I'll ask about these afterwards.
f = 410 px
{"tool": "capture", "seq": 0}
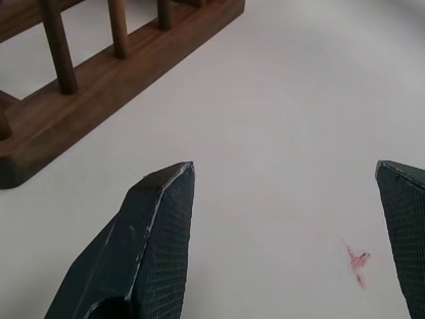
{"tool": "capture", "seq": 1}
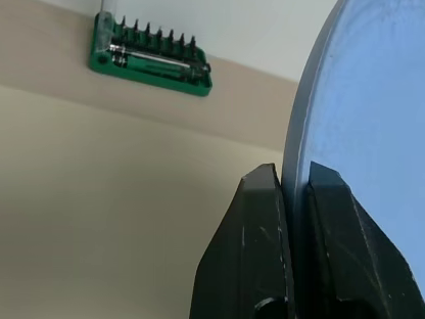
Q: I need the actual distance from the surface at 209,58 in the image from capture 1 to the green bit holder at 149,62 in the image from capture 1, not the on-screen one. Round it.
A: 13 cm
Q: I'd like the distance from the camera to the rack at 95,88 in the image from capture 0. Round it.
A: 20 cm
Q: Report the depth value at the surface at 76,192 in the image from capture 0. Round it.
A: 18 cm
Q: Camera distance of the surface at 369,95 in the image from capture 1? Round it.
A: 13 cm
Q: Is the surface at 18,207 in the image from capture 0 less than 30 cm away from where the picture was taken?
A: yes
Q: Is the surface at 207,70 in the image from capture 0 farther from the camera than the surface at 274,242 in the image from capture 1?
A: yes
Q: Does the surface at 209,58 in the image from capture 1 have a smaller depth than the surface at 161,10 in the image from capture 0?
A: no
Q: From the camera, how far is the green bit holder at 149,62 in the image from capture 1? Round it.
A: 50 cm
